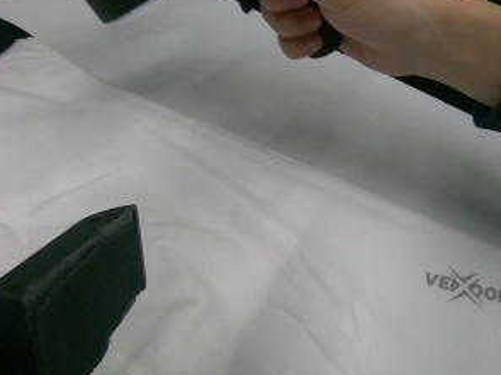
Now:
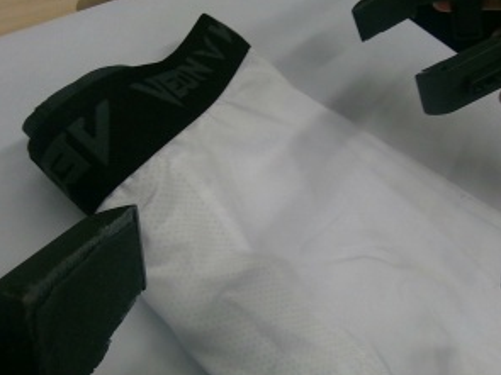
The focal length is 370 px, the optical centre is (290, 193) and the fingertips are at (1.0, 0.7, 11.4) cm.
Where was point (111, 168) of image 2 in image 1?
out of view
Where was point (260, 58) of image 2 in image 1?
[41, 46]
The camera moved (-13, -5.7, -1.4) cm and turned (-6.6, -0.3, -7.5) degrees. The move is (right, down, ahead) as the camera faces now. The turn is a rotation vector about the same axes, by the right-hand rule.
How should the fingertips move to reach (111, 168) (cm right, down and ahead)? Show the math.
Match in image 1: out of view, so can't triangulate
Depth by eye ≈ 14.1 cm
Right of the camera = (x − centre x) × depth ÷ focal length = (111 − 290) × 14.1 ÷ 370 = -6.8 cm
Down from the camera = (y − centre y) × depth ÷ focal length = (168 − 193) × 14.1 ÷ 370 = -1.0 cm
From the fingertips = (right, down, depth) − fingertips = (-6.8, -1.0, 14.1) − (1.0, 0.7, 11.4) = (-7.8, -1.7, 2.7) cm
Would the fingertips close on that exact spot? no
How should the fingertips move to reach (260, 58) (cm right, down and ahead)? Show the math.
Match in image 1: (41, 46)
Lens distortion: small
Without the rotation = (41, 46) rotated by (6.6, 0.3, 7.5) degrees = (54, -39)
Disparity in x = 54 − 260 = -206 px
Pixels from centre = 54 − 290 = -236 px
Depth = (focal length × move right − pixels from centre × move ahead) ÷ disparity = (370 × (-13) − (-236) × (-1.4)) ÷ (-206) = (-4810 − 330.4) ÷ (-206) = -5140.4 ÷ (-206) = 25.0 cm
Right of the camera = (x − centre x) × depth ÷ focal length = (260 − 290) × 25.0 ÷ 370 = -2.0 cm
Down from the camera = (y − centre y) × depth ÷ focal length = (58 − 193) × 25.0 ÷ 370 = -9.1 cm
From the fingertips = (right, down, depth) − fingertips = (-2.0, -9.1, 25.0) − (1.0, 0.7, 11.4) = (-3.0, -9.8, 13.6) cm
Would the fingertips close on that exact spot? no
